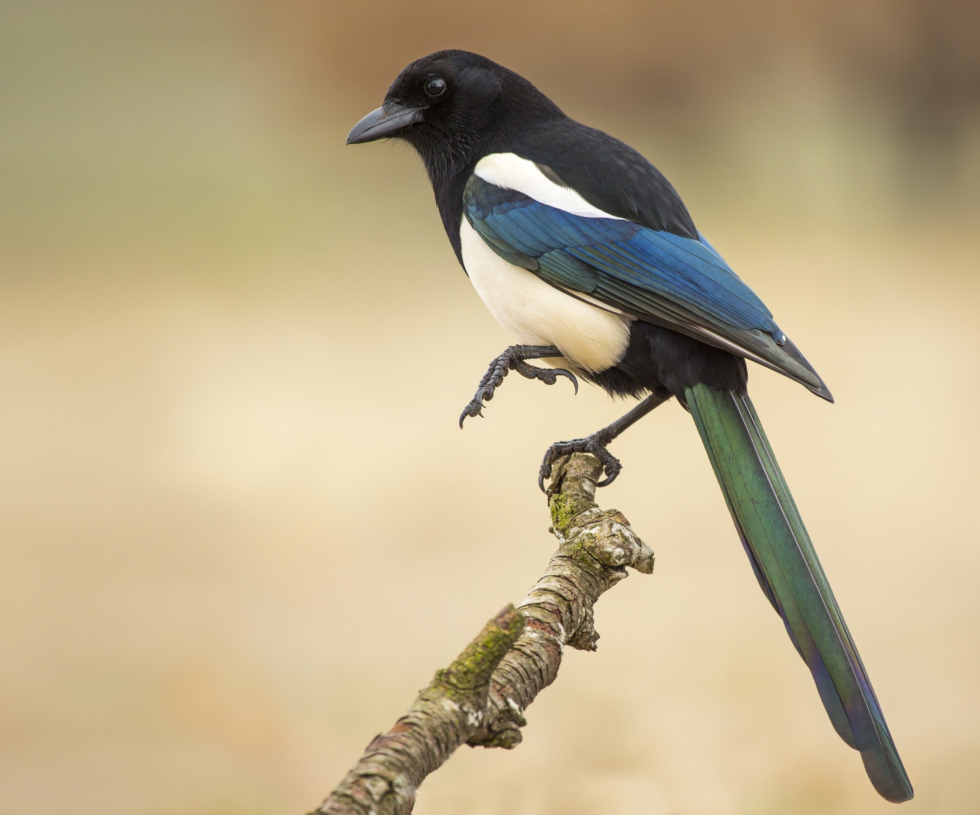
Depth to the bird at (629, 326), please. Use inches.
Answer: 25.9 in
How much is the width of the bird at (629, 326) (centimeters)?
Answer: 14.0 cm
